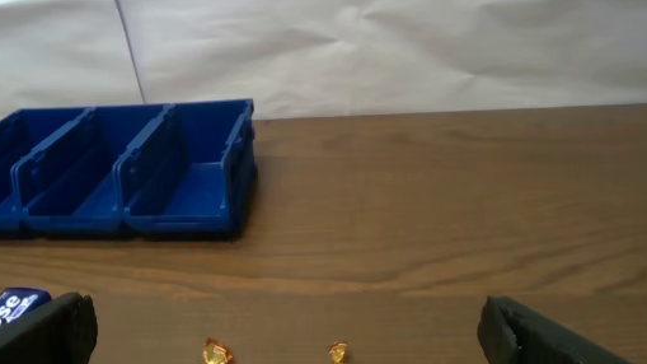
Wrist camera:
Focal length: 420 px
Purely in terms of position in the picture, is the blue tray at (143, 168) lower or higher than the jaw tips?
Higher.

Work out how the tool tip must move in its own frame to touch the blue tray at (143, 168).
Left: 14.7 centimetres; down: 11.2 centimetres; forward: 27.4 centimetres.

